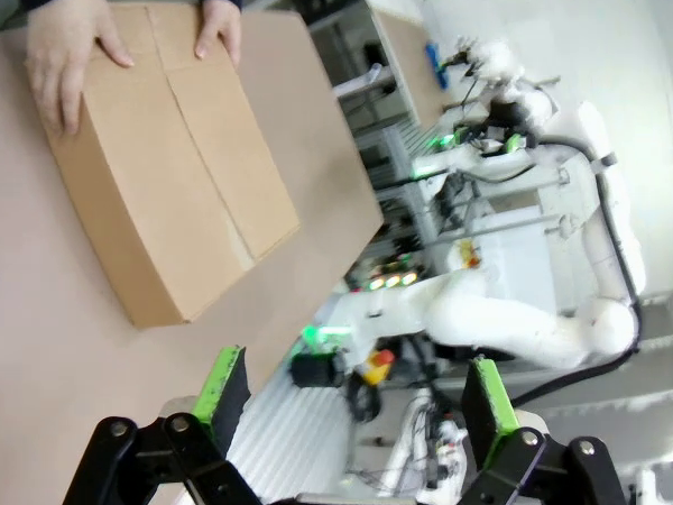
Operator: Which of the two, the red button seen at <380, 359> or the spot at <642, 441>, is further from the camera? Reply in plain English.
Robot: The spot at <642, 441> lies farther out.
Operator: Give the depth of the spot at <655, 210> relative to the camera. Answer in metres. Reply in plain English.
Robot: Its depth is about 2.50 m.
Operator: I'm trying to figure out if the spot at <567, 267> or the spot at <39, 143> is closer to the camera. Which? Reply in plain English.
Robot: The spot at <39, 143>, by the look of it.
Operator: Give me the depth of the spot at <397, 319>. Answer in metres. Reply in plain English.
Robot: Approximately 0.87 m.
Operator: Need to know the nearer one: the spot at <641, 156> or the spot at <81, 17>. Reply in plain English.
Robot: Closer: the spot at <81, 17>
